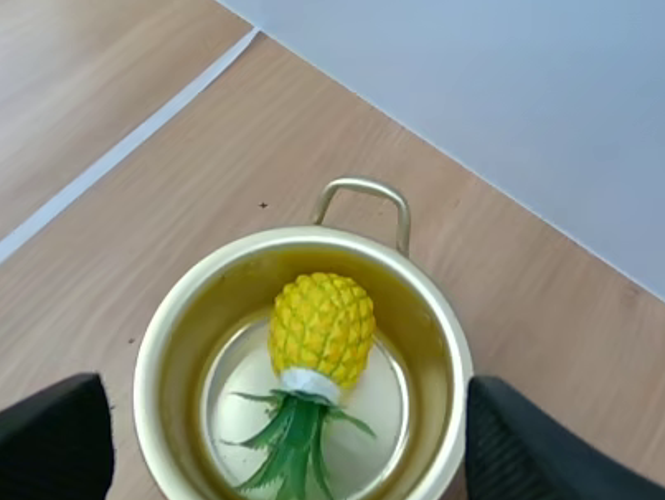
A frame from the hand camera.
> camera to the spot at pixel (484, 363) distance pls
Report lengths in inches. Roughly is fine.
approx. 15 in
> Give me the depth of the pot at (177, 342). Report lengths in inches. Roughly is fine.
approx. 12 in
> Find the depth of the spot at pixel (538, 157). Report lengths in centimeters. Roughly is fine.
approx. 38 cm
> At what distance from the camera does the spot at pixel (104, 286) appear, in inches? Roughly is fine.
approx. 15 in
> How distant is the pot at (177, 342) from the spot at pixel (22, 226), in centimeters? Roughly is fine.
approx. 16 cm
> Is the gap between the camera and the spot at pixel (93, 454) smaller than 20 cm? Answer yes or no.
yes
